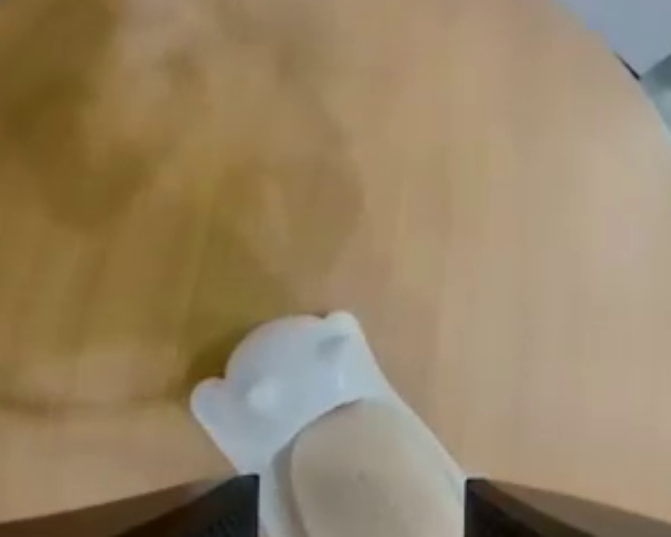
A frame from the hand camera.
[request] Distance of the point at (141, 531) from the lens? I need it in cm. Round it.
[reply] 5 cm
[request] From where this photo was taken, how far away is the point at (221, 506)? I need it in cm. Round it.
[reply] 7 cm
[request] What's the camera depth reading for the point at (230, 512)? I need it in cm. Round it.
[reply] 7 cm
